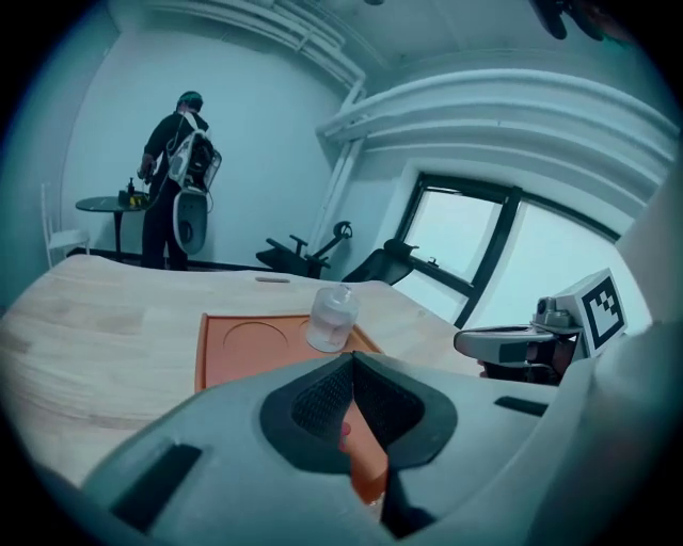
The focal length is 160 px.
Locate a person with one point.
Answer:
[163,213]

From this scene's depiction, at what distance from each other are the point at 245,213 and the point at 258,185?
348 millimetres

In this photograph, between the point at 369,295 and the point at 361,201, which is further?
the point at 361,201

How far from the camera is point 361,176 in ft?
5.52

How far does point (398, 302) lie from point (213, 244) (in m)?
1.92

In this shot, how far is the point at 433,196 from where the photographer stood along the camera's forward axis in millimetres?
1359

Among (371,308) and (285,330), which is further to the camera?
(371,308)

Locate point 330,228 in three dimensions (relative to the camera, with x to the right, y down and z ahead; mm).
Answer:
(-166, -511, 1811)

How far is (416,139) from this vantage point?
1162 mm

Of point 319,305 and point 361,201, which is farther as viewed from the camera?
point 361,201

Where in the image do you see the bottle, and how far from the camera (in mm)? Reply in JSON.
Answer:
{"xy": [331, 319], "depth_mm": 196}

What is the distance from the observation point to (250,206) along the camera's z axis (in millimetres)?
1563

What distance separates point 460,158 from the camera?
0.91m

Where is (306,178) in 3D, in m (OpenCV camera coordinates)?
(-0.461, -1.152, 1.774)

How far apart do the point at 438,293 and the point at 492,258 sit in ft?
1.71

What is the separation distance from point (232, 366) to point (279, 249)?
1.30m

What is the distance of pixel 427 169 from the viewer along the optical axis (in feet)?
4.20

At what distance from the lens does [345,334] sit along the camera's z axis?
8.24 inches

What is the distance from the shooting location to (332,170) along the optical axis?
1896 millimetres
